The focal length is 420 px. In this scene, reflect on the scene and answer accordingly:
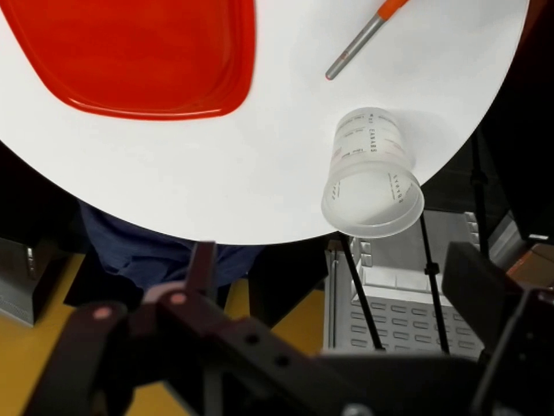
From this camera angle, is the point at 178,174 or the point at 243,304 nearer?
the point at 178,174

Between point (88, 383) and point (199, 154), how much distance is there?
18.42 inches

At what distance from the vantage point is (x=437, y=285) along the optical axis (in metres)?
1.353

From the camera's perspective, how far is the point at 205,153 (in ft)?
1.743

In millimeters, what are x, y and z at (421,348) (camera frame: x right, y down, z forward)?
(519, 507, 1565)

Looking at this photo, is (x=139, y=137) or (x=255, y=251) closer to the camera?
(x=139, y=137)

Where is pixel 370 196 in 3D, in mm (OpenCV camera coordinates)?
(100, -12, 463)

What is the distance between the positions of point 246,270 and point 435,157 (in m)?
0.598

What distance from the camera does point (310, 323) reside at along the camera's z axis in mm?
1653

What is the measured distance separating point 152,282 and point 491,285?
2.650ft

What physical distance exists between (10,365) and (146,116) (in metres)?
1.223

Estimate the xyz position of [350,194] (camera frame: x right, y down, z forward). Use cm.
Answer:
(7.8, -1.5, 46.0)

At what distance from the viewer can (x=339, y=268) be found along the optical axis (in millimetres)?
1772

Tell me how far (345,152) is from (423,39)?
5.01 inches

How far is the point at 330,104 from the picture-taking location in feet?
1.531

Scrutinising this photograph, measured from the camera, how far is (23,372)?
1.281 metres

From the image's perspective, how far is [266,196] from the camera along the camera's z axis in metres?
0.581

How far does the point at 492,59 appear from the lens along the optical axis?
1.389 feet

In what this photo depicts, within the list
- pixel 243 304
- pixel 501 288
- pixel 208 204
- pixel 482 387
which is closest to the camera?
pixel 482 387

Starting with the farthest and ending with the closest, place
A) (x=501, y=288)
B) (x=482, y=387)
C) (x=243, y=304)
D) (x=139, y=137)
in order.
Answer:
(x=243, y=304) > (x=139, y=137) > (x=501, y=288) > (x=482, y=387)

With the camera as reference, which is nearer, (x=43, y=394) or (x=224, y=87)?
(x=43, y=394)

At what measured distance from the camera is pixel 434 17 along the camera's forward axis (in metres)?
0.394

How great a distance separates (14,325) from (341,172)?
141.7 centimetres
